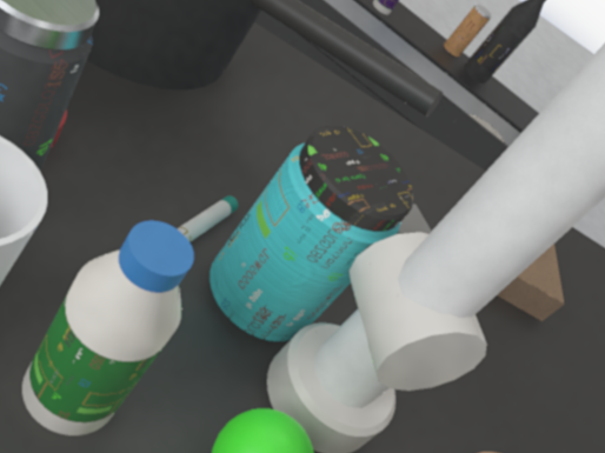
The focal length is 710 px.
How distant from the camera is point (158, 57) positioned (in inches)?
22.82

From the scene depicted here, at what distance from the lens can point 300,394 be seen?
43.0 centimetres

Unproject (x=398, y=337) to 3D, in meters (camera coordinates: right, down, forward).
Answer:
(0.050, 0.058, 0.374)

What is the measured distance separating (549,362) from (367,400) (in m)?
0.28

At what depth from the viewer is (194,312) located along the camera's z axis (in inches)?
18.55

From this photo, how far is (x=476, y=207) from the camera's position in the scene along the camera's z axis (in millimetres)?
345

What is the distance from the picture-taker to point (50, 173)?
0.48 metres

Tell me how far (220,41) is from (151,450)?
1.130 feet

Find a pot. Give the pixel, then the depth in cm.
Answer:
[185,4], 54.6 cm

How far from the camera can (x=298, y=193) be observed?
0.41 metres

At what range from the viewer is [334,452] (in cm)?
44.7

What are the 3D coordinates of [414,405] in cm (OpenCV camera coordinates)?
(8.3, 13.2, 52.1)

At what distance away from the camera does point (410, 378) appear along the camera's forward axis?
400mm

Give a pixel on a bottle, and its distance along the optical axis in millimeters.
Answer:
[108,331], 315 millimeters
